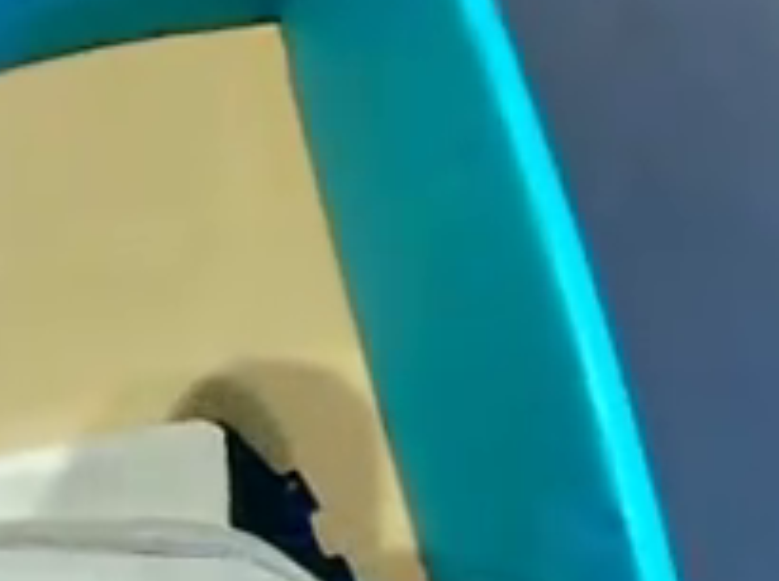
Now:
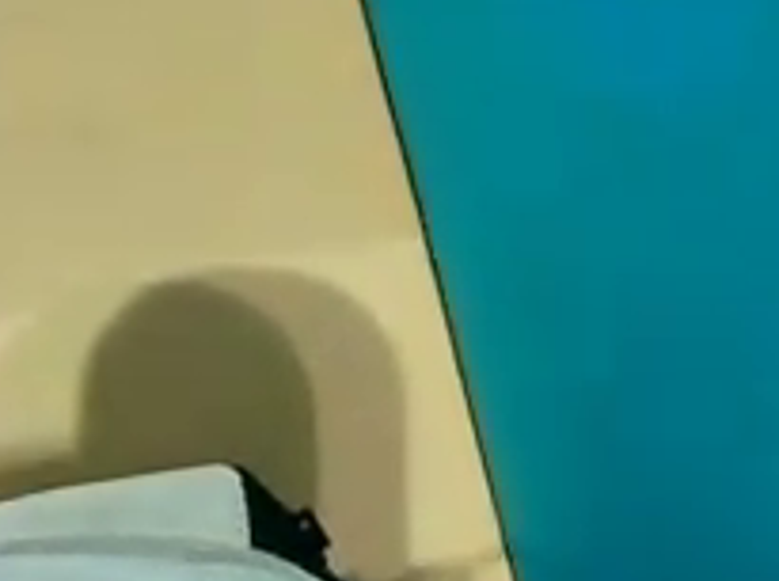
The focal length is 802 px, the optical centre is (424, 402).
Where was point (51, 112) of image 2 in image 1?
[109, 256]
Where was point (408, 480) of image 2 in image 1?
[353, 498]
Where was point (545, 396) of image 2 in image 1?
[431, 442]
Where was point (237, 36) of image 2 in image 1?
[232, 198]
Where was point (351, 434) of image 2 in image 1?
[314, 469]
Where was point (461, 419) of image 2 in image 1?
[389, 457]
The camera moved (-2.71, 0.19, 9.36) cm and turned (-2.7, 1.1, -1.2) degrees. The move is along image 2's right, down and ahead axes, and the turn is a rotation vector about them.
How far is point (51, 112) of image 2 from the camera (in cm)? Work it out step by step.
In image 1: (109, 256)
Lens distortion: too large to triangulate
Depth by eye ≈ 16.2 cm
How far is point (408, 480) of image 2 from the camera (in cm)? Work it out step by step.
In image 1: (353, 498)
Lens distortion: small
Without the rotation = (353, 498) rotated by (2.7, -1.1, 1.2) degrees = (336, 458)
Shift in x = 336 − 408 = -72 px
Pixels from centre = 336 − 424 = -88 px
Depth = (focal length × move right − pixels from centre × move ahead) ÷ shift = (802 × (-2.71) − (-88) × 9.36) ÷ (-72) = (-2173.42 − (-823.68)) ÷ (-72) = -1349.74 ÷ (-72) = 18.7 cm
